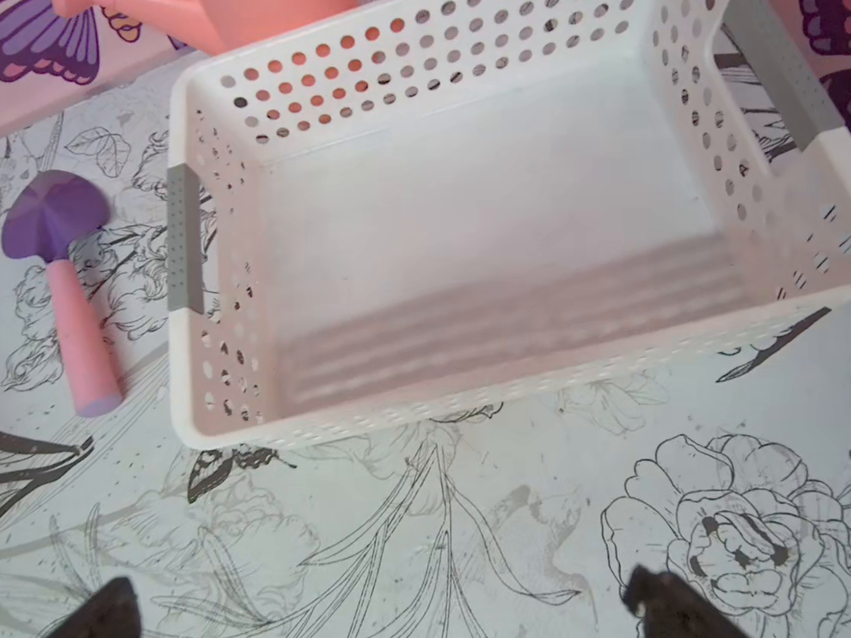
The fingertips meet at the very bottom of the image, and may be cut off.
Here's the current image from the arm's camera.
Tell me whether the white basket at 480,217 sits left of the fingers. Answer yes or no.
no
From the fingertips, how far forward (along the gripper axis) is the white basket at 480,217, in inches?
9.6
